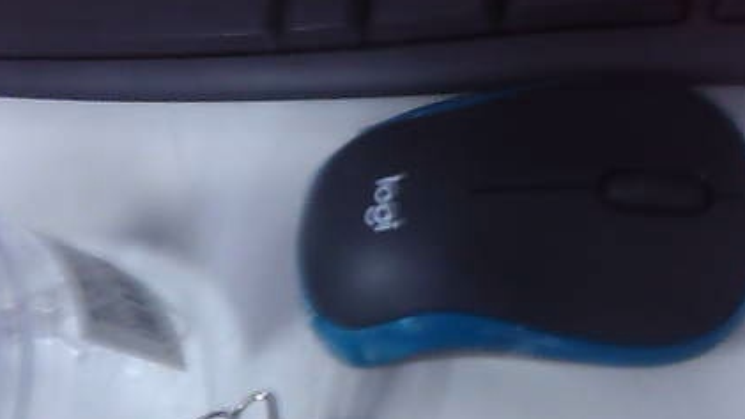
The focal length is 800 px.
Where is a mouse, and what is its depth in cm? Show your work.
Position in the image: (563, 223)
Endpoints: (529, 89), (531, 354)
Span in the image = √((531 − 529)² + (354 − 89)²) = 265 px
Actual span ≈ 5.2 cm
Depth = focal length × actual span ÷ span in the image = 800 × 5.2 ÷ 265 = 15.7 cm
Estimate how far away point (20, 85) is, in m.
0.254
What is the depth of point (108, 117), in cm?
25.1
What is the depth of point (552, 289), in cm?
14.6
